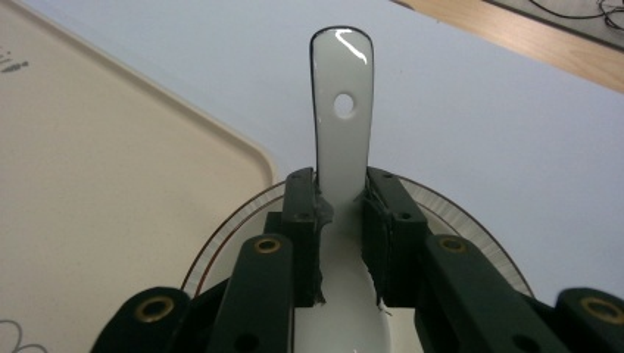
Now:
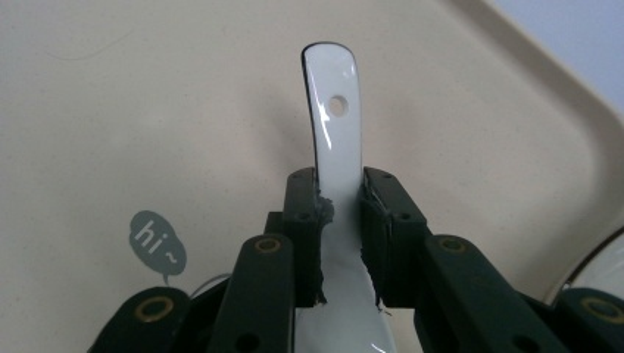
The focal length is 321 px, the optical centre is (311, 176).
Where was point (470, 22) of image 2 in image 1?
[185, 117]
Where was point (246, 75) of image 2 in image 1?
[28, 178]
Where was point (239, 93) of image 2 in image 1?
[21, 191]
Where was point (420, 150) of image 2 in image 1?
[151, 201]
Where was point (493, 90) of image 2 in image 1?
[201, 154]
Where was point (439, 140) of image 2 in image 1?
[164, 191]
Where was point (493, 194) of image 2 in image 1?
[200, 217]
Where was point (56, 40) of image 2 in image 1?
out of view
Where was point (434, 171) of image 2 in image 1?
[161, 211]
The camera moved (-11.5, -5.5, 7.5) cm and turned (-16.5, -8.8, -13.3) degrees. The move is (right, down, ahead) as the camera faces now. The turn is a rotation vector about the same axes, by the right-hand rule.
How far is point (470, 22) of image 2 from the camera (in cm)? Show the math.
Same point in image 1: (185, 117)
Lens distortion: small
With the camera's turn undone = (185, 117) rotated by (16.5, 8.8, 13.3) degrees = (257, -6)
Parallax in x = 257 − 470 = -213 px
Pixels from centre = 257 − 311 = -54 px
Depth = (focal length × move right − pixels from centre × move ahead) / parallax = (321 × (-11.5) − (-54) × 7.5) / (-213) = (-3691.5 − (-405)) / (-213) = -3286.5 / (-213) = 15.4 cm
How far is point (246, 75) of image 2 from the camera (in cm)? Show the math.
Same point in image 1: (28, 178)
Lens distortion: small
With the camera's turn undone = (28, 178) rotated by (16.5, 8.8, 13.3) degrees = (108, 31)
Parallax in x = 108 − 246 = -138 px
Pixels from centre = 108 − 311 = -203 px
Depth = (focal length × move right − pixels from centre × move ahead) / parallax = (321 × (-11.5) − (-203) × 7.5) / (-138) = (-3691.5 − (-1522.5)) / (-138) = -2169 / (-138) = 15.7 cm
